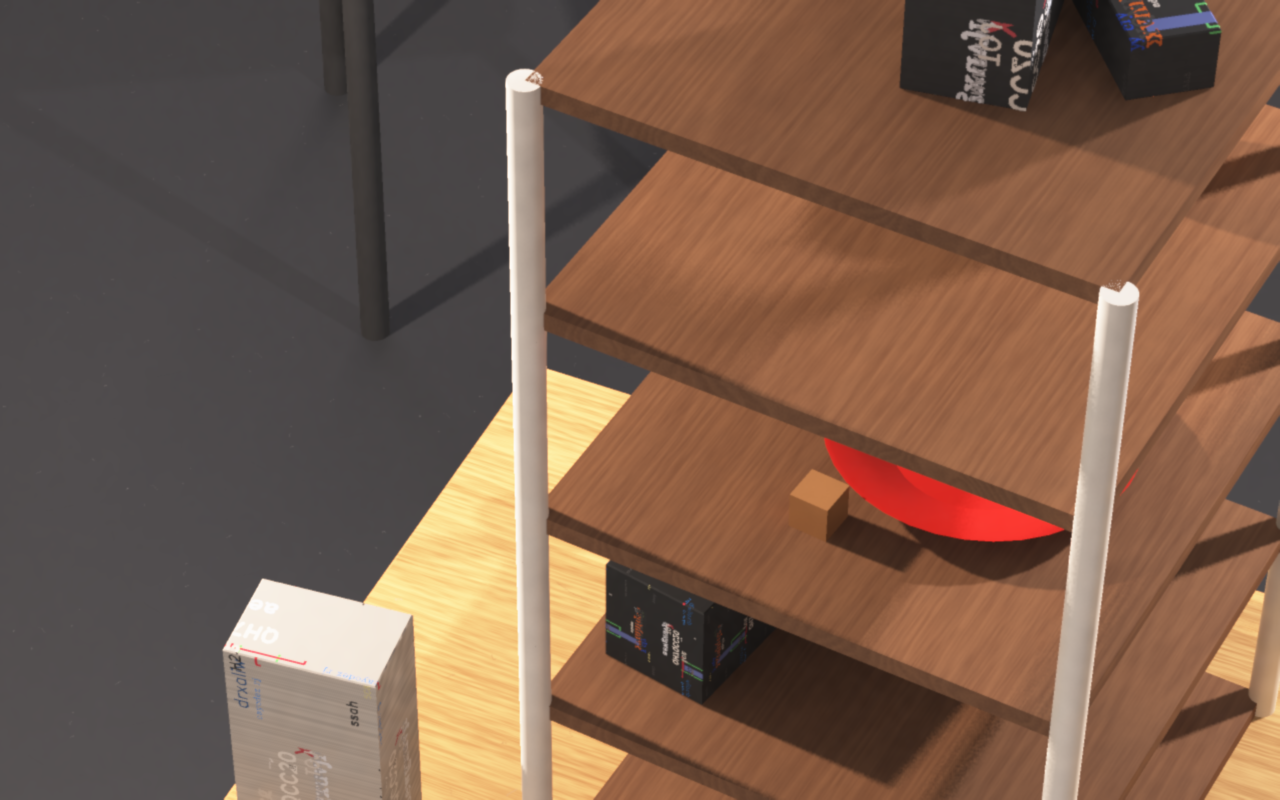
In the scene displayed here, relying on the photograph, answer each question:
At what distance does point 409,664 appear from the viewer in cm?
222.7

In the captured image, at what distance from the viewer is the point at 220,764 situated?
10.881 feet

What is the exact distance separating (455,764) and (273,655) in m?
0.21

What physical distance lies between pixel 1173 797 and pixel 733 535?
405 millimetres

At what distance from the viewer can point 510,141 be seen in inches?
74.84

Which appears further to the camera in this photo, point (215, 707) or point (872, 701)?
point (215, 707)

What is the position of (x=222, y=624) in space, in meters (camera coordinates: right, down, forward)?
(-0.368, 0.198, 3.438)

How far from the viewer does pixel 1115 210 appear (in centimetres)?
181.3

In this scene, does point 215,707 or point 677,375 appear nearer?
point 677,375

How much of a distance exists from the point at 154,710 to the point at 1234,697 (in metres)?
1.25

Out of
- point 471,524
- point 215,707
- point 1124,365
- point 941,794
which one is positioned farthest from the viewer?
point 215,707

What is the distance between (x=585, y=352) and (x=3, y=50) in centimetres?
76.5

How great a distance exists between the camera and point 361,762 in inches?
87.30

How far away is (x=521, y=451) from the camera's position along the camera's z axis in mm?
2039

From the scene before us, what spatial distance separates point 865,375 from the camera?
194.5 centimetres

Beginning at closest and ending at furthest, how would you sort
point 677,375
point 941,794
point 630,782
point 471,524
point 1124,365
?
1. point 1124,365
2. point 677,375
3. point 941,794
4. point 630,782
5. point 471,524

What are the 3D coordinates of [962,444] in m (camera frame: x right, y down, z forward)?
(0.158, 0.022, 1.909)

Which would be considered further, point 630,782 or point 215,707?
point 215,707

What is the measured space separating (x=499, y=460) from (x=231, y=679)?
15.40 inches

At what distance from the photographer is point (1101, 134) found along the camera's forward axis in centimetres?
185.4

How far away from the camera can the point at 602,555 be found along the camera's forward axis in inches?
81.58

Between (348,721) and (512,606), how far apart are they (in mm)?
274

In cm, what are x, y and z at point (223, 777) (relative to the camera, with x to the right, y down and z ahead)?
(-35.3, 32.0, 330.6)
